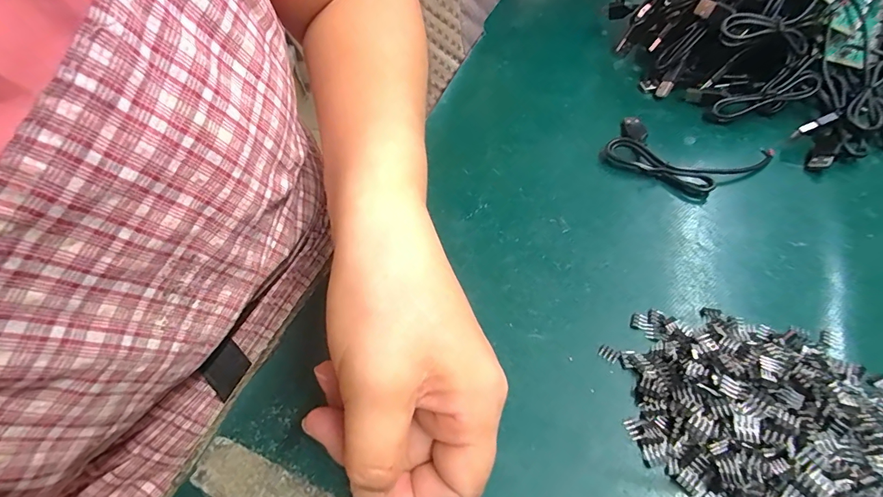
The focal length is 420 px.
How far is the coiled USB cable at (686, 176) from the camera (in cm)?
31.6
